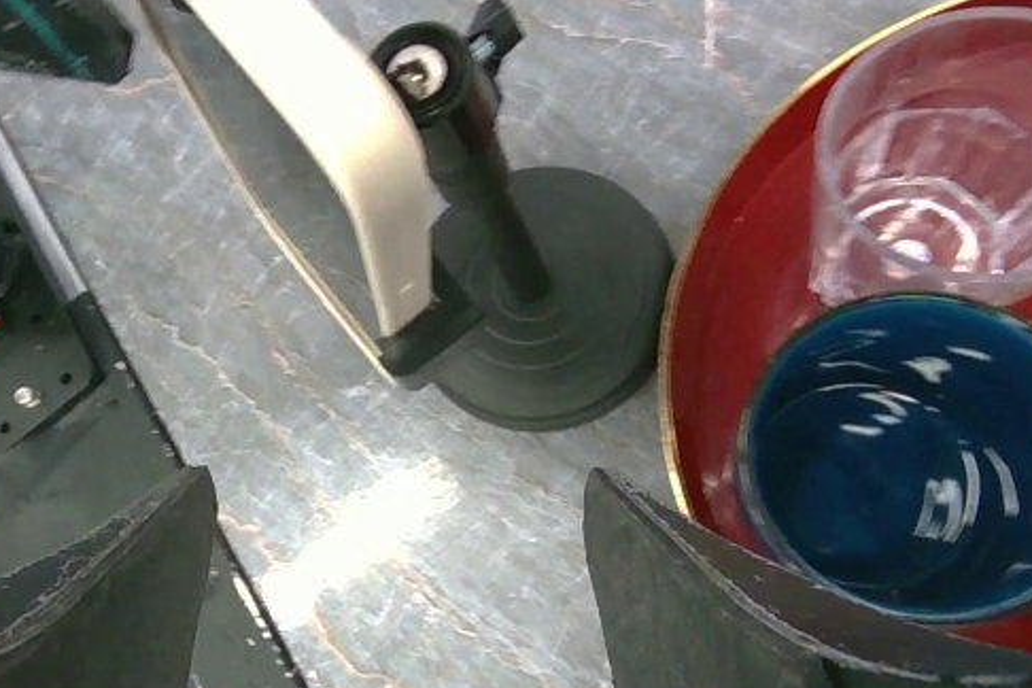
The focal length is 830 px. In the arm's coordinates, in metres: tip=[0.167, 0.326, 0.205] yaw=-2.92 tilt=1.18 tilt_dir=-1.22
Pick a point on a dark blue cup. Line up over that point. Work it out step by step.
Dark blue cup: pixel (916, 446)
Going straight down, the gripper lands at: (548, 561)
Error right in the image: about 0.130 m
Error up in the image: about 0.033 m
Image right, in the arm's axes = (cos(yaw), sin(yaw)) = (cos(-2.92), sin(-2.92)) = (-0.976, -0.220)
Image up, in the arm's axes = (-sin(yaw), cos(yaw)) = (0.220, -0.976)
Move = error right * image right + error up * image up = 0.130 * (-0.976, -0.220) + 0.033 * (0.220, -0.976) = (-0.120, -0.061) m
Goal = tip + move = (0.167, 0.326) + (-0.120, -0.061) = (0.047, 0.265) m
Distance to move = sqrt((-0.120)^2 + (-0.061)^2) = 0.135 m
Lined up already (within 0.02 m)? 0.135 >= 0.02, so no
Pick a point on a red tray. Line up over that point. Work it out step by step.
Red tray: pixel (742, 298)
Going straight down, the gripper lands at: (548, 561)
Error right in the image: about 0.081 m
Error up in the image: about 0.097 m
Image right, in the arm's axes = (cos(yaw), sin(yaw)) = (cos(-2.92), sin(-2.92)) = (-0.976, -0.220)
Image up, in the arm's axes = (-sin(yaw), cos(yaw)) = (0.220, -0.976)
Move = error right * image right + error up * image up = 0.081 * (-0.976, -0.220) + 0.097 * (0.220, -0.976) = (-0.058, -0.112) m
Goal = tip + move = (0.167, 0.326) + (-0.058, -0.112) = (0.109, 0.214) m
Distance to move = sqrt((-0.058)^2 + (-0.112)^2) = 0.126 m
Lined up already (within 0.02 m)? 0.126 >= 0.02, so no
